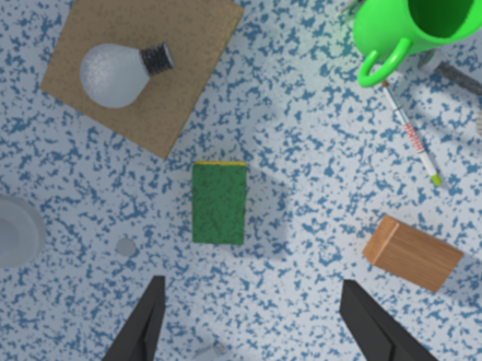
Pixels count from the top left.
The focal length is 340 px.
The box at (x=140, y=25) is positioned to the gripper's left.
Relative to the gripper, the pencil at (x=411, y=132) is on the right.
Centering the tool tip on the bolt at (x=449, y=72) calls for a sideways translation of 0.212 metres right.
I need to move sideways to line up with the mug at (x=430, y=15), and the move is 0.182 metres right.
